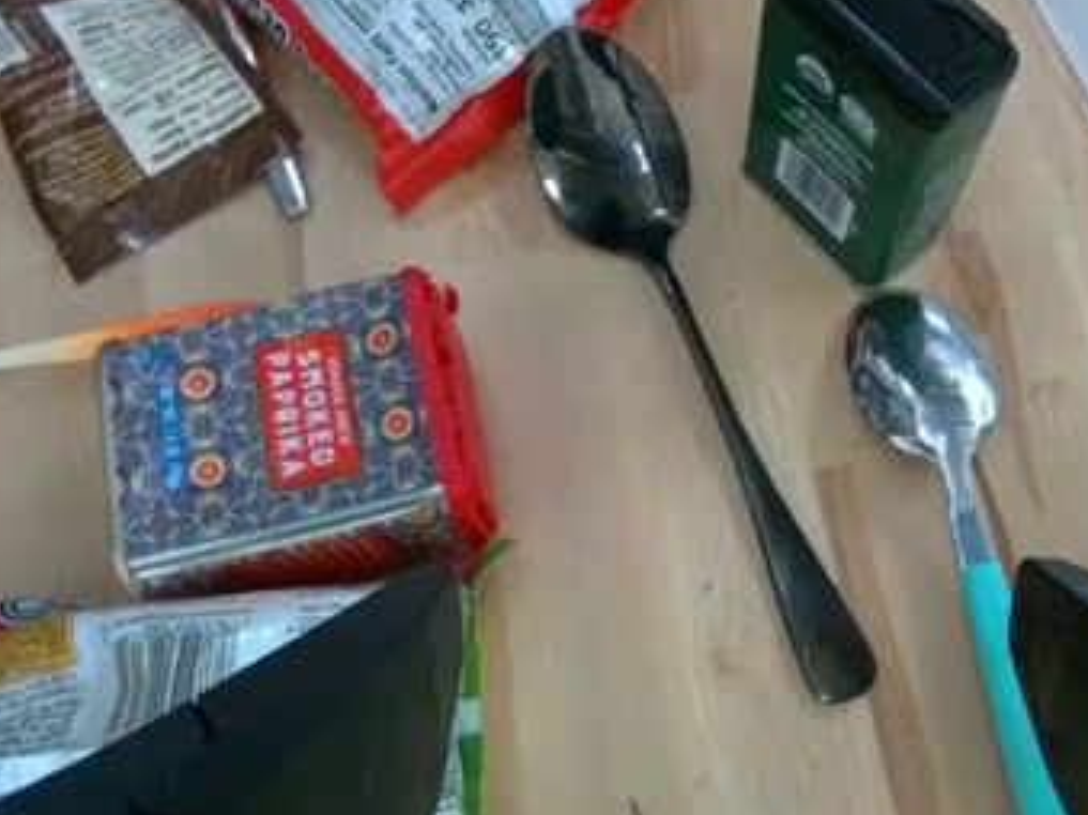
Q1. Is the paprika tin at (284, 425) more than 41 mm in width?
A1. yes

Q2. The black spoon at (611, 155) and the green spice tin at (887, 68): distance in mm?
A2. 93

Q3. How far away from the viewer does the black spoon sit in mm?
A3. 298

